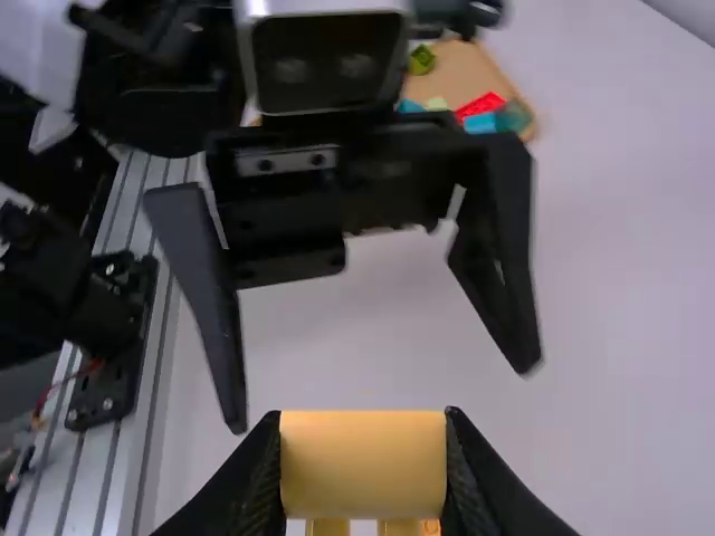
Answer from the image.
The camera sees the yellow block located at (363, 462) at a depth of 7.8 cm.
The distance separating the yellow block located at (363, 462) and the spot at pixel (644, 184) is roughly 43.8 cm.
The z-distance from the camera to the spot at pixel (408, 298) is 42.1 cm.
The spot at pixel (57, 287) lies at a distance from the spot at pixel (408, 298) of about 30.2 cm.
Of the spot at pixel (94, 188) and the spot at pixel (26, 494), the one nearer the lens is the spot at pixel (26, 494).
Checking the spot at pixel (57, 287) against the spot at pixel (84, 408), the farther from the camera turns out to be the spot at pixel (84, 408).
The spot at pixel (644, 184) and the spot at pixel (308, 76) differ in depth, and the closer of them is the spot at pixel (308, 76).
